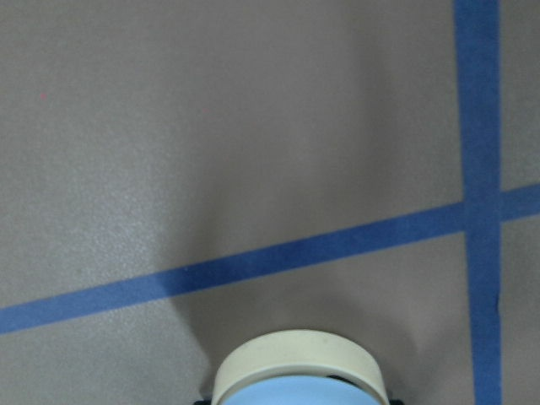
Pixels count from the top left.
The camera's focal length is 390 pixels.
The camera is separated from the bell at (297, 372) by 11.9 centimeters.
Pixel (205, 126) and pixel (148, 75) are 1.8 centimeters apart.
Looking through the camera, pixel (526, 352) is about 14.3 centimeters away.
